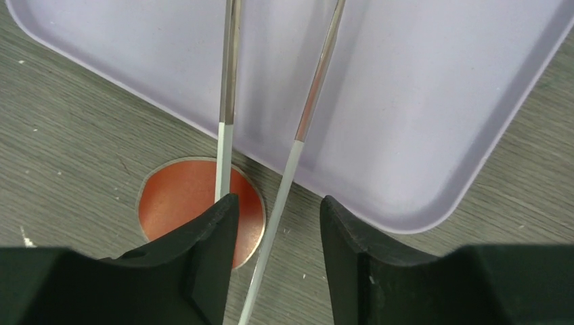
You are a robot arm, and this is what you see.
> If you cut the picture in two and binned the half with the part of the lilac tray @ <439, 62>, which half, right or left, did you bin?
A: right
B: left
A
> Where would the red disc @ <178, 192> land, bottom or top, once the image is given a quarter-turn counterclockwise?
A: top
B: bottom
B
